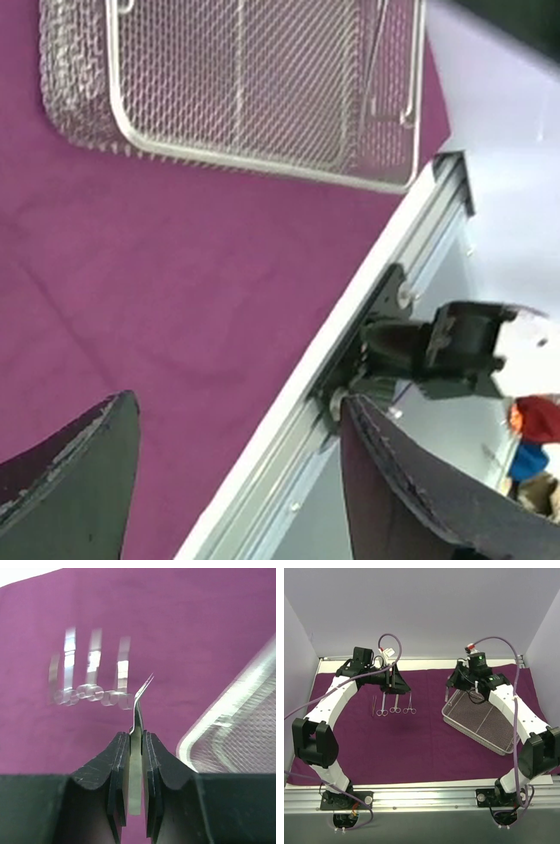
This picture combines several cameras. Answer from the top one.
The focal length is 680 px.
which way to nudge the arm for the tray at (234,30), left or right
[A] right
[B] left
B
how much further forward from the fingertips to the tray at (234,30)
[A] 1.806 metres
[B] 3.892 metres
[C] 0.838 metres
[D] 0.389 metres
D
